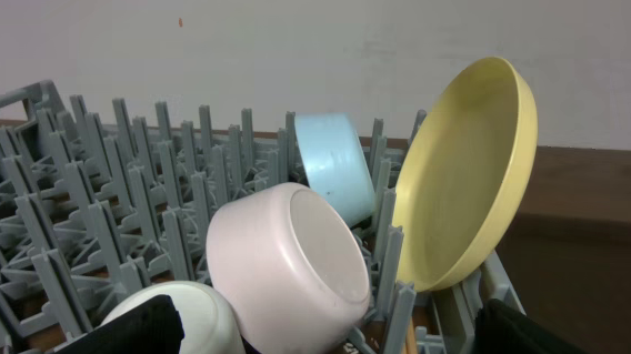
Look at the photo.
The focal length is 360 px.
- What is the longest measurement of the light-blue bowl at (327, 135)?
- 4.0 in
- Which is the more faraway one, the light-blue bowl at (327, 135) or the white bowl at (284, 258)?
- the light-blue bowl
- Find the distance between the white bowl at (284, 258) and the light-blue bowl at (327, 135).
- 5.6 in
